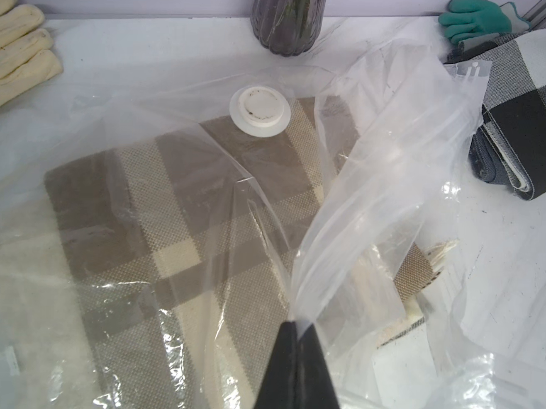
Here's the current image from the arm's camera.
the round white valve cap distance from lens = 28 centimeters.
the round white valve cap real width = 6 centimeters.
